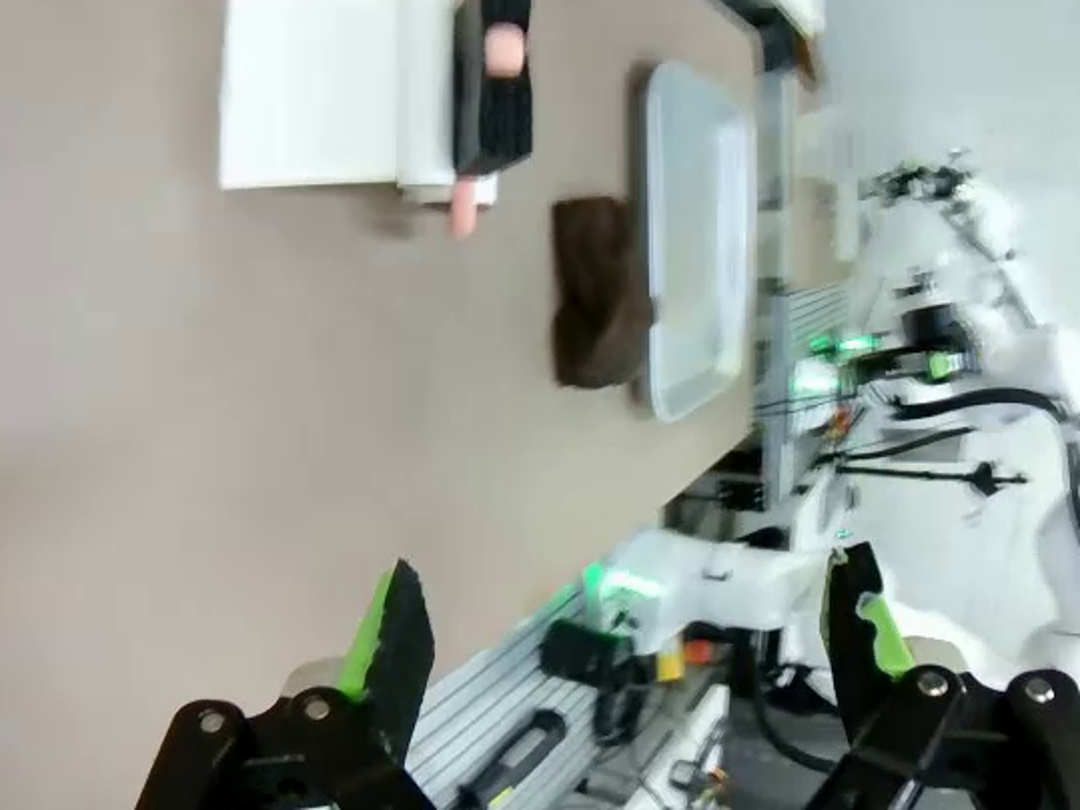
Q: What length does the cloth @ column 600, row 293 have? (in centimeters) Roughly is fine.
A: 16
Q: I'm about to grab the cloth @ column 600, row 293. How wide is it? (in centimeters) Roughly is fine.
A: 7
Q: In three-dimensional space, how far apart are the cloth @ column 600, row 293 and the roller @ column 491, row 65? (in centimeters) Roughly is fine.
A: 33
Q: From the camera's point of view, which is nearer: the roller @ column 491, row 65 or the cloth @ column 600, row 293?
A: roller
